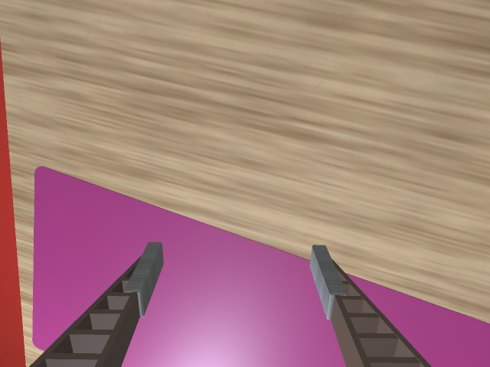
1. Test item: indicate whether the spot at (166, 92) is located left or right of the gripper.
left
2. Tell me how to nudge the arm so it's aiming right at the spot at (247, 167). In millimeters, please. No need to be exact.
6 mm right / 3 mm up
3. How far off is the spot at (436, 242) from the hand's fingertips in millimeters? No need to be exact.
150 mm
4. The spot at (166, 92) relative to the end effector axis, up/down, as seen from the wrist camera in millimeters? No need to be exact.
51 mm up
5. How far must the jaws travel forward to reach the level of the spot at (247, 167) in millimeters? No need to be exact.
99 mm
